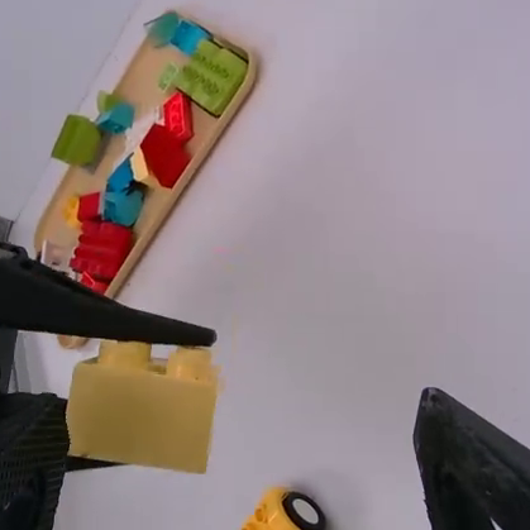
Q1. Jaw opening for the yellow block? Answer in cm. Round it.
A1. 3

Q2. How far is the yellow block from where the picture was taken? Answer in cm. Round it.
A2. 11

